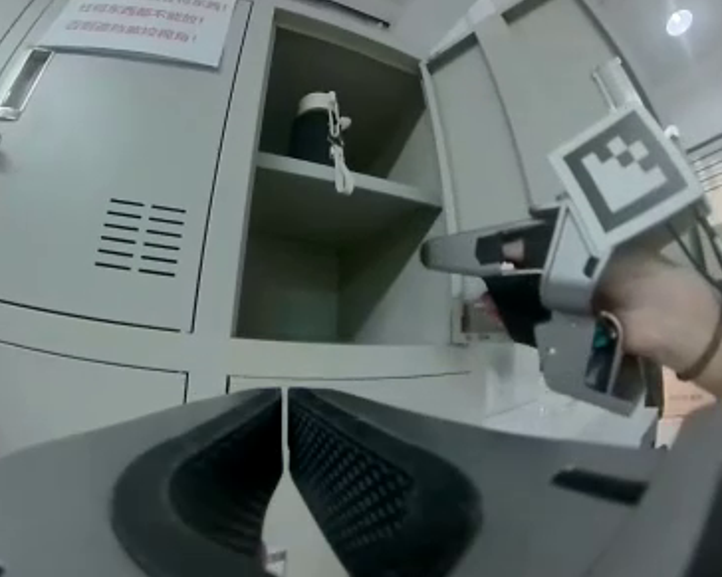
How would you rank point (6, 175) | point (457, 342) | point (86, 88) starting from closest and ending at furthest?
point (6, 175)
point (86, 88)
point (457, 342)

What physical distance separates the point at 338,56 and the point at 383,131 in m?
0.194

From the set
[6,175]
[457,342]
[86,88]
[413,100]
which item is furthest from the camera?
[413,100]

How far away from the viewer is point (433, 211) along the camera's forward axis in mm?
445

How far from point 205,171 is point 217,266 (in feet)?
0.286

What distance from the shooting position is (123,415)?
0.565ft

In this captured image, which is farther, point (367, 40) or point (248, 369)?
point (367, 40)

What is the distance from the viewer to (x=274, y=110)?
1.471 ft

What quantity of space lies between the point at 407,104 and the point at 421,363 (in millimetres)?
428

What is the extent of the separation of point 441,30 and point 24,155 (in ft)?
4.966

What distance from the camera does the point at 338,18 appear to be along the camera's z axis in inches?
13.06

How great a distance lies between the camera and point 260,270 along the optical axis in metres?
0.637

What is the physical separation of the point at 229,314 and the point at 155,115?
7.75 inches

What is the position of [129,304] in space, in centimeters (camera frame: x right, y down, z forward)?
(-17.1, 1.8, 18.2)

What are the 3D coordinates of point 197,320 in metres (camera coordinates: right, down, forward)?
(-0.124, 0.028, 0.209)

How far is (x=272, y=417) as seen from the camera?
101 mm

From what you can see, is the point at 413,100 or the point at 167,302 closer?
the point at 167,302

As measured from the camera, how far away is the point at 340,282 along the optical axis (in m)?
0.720

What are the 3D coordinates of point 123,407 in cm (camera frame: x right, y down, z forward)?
(-16.7, 9.7, 17.3)

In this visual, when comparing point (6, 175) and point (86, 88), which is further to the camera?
point (86, 88)

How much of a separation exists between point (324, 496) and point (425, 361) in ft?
0.764

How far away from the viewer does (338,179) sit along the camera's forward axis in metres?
0.348

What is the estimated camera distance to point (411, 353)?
0.307 m
